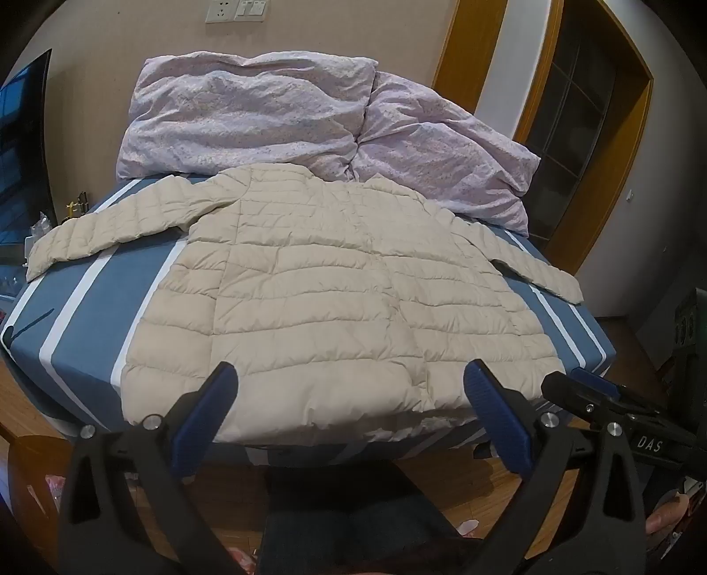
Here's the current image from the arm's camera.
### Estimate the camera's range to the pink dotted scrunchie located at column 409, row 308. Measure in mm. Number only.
not in view

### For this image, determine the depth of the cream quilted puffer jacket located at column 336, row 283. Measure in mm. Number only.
317

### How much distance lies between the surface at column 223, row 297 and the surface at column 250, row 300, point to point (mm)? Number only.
31

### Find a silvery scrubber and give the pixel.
not found

